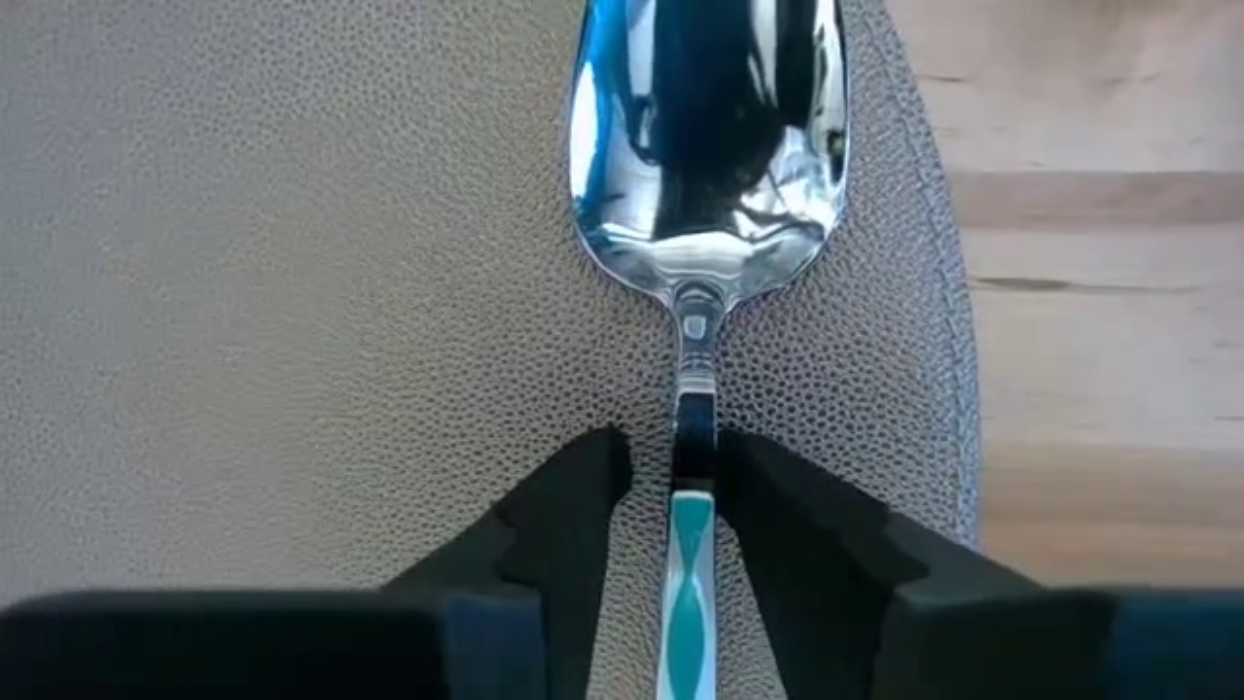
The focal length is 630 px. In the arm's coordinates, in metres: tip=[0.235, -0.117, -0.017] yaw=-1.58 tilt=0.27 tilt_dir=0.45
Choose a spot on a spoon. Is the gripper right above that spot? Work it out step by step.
Spoon: pixel (704, 137)
Where the gripper would land: (682, 457)
Offset right in the picture ~ 0.003 m
Offset up in the picture ~ 0.052 m
Picture right, in the arm's axes = (cos(yaw), sin(yaw)) = (cos(-1.58), sin(-1.58)) = (-0.009, -1.000)
Picture up, in the arm's axes = (-sin(yaw), cos(yaw)) = (1.000, -0.009)
Move = offset right * picture right + offset up * picture up = 0.003 * (-0.009, -1.000) + 0.052 * (1.000, -0.009) = (0.052, -0.003) m
Goal = tip + move = (0.235, -0.117) + (0.052, -0.003) = (0.287, -0.120) m
Distance to move = sqrt(0.052**2 + (-0.003)**2) = 0.052 m
Lined up (within 0.02 m)? 0.052 >= 0.02, so no
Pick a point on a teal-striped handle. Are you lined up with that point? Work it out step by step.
Teal-striped handle: pixel (691, 564)
Where the gripper would land: (682, 457)
Offset right in the picture ~ 0.002 m
Offset up in the picture ~ -0.013 m
Picture right, in the arm's axes = (cos(yaw), sin(yaw)) = (cos(-1.58), sin(-1.58)) = (-0.009, -1.000)
Picture up, in the arm's axes = (-sin(yaw), cos(yaw)) = (1.000, -0.009)
Move = offset right * picture right + offset up * picture up = 0.002 * (-0.009, -1.000) + (-0.013) * (1.000, -0.009) = (-0.013, -0.002) m
Goal = tip + move = (0.235, -0.117) + (-0.013, -0.002) = (0.222, -0.119) m
Distance to move = sqrt((-0.013)**2 + (-0.002)**2) = 0.013 m
Lined up (within 0.02 m)? 0.013 < 0.02, so yes
